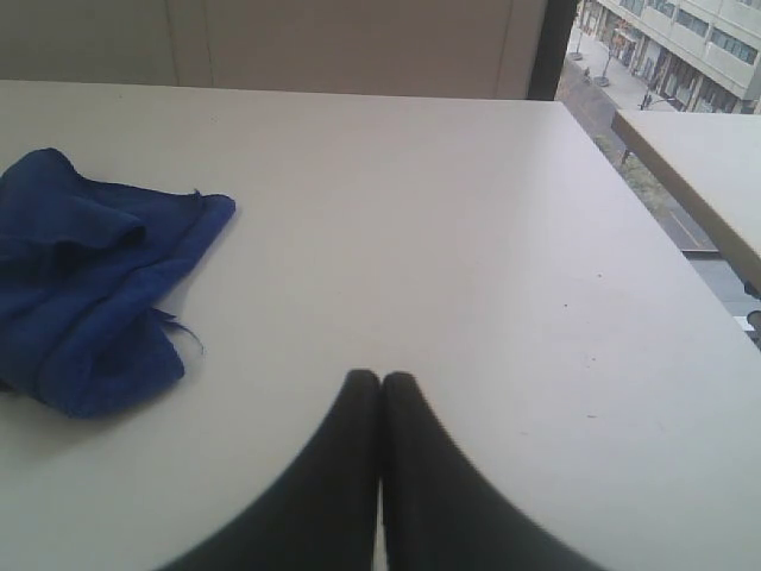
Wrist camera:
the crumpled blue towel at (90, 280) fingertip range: 32.1 centimetres
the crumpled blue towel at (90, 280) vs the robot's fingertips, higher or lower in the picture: higher
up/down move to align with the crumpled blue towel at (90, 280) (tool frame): 7.3 centimetres down
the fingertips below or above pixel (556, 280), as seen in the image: below
